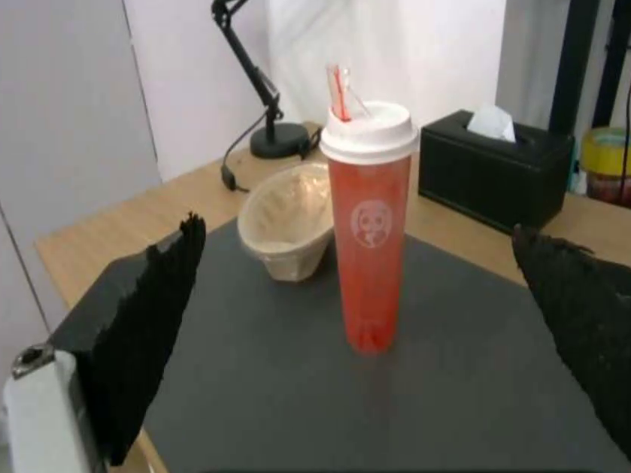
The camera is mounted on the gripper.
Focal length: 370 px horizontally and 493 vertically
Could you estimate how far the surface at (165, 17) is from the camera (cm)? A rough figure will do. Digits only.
105
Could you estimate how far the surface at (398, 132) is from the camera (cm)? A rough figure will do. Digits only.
29
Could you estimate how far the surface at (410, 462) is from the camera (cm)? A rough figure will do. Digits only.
31
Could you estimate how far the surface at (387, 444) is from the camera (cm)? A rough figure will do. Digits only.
32
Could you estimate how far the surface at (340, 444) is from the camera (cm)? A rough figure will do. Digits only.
32
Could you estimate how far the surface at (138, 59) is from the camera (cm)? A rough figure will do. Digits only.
107
